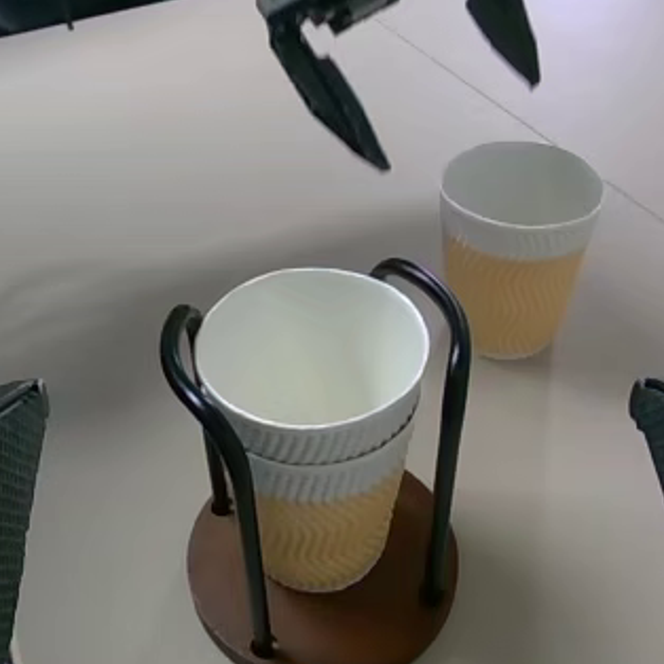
Not the length, the width: how wide is the top cup at x=311, y=356? Give it in centimetres.
Answer:
My estimate is 6.9 centimetres.
distance from camera to the top cup at x=311, y=356? Give it in centimetres.
Answer:
About 29.1 centimetres.
